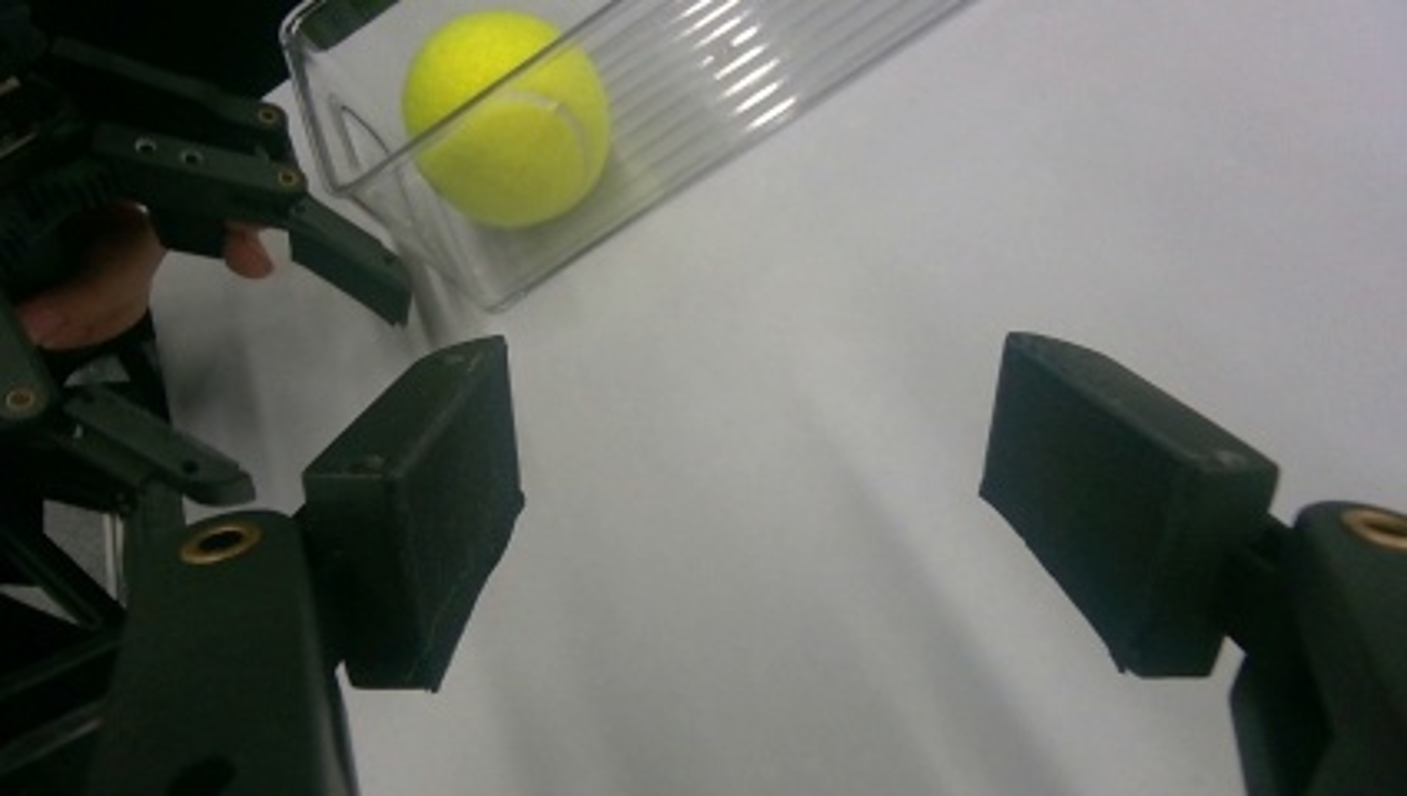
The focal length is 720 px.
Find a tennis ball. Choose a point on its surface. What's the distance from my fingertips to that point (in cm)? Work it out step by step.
Where the fingertips would meet: pixel (759, 439), depth ~ 11.2 cm
Tennis ball: pixel (509, 160), depth ~ 22.0 cm
Ahead = object depth - fingertip depth = 22.0 - 11.2 = 10.8 cm
Right of the fingertips ~ -6.8 cm
Down from the fingertips ~ -7.9 cm
Total distance = sqrt(ahead**2 + right**2 + down**2) = sqrt(10.8**2 + (-6.8)**2 + (-7.9)**2) = 15.0 cm
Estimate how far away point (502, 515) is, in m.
0.10
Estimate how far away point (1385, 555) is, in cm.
6.0
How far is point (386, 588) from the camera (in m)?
0.07
